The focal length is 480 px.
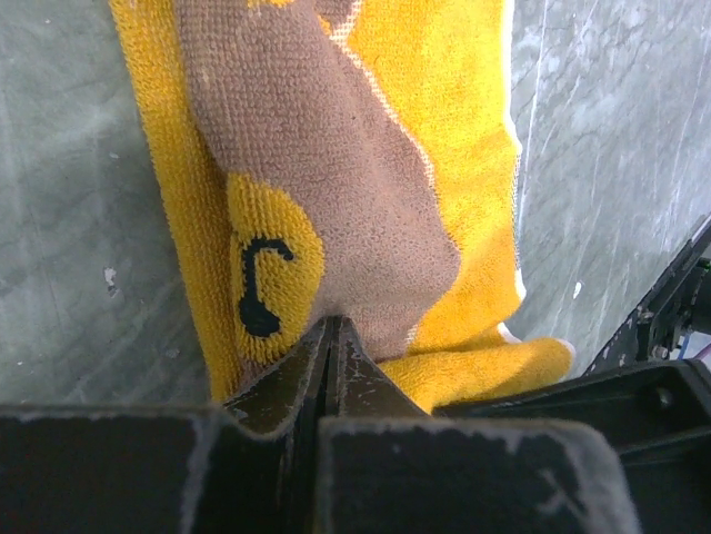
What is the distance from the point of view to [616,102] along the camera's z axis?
264 millimetres

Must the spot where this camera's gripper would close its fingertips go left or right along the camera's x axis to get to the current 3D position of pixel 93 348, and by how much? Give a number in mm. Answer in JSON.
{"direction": "left", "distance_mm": 53}

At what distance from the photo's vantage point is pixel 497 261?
19.0 cm

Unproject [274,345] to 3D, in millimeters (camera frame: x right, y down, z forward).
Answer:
(-20, 20, 120)

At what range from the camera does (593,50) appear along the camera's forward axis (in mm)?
234

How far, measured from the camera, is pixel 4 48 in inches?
3.43

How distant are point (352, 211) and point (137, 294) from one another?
0.055 m

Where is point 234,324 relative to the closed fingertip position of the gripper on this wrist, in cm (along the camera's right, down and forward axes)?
(-2.4, -0.4, -2.8)

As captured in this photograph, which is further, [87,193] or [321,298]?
[321,298]

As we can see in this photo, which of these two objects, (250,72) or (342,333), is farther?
(342,333)

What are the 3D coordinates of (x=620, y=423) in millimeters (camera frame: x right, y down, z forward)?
(84, 50, 151)

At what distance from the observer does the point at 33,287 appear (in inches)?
3.87

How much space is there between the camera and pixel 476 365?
0.599ft

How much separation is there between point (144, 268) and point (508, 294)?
14.2 cm

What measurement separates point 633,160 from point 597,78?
0.082 metres

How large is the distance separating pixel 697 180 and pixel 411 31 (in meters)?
0.383

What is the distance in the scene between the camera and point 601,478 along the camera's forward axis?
3.2 cm

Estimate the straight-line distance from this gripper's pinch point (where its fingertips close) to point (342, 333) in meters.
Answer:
0.024

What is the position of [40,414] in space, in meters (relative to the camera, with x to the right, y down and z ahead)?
(-0.023, 0.011, 0.034)

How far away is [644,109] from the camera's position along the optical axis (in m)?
0.292

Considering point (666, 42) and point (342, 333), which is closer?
point (342, 333)

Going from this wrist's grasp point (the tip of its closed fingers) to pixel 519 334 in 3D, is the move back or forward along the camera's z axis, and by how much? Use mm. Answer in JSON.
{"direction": "forward", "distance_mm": 98}

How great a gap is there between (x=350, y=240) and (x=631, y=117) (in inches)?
9.53

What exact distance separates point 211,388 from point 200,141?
0.066m

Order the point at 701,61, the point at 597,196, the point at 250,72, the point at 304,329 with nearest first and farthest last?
the point at 250,72, the point at 304,329, the point at 597,196, the point at 701,61

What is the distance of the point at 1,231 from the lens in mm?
93

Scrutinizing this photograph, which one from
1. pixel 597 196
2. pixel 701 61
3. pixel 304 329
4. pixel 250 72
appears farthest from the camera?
pixel 701 61
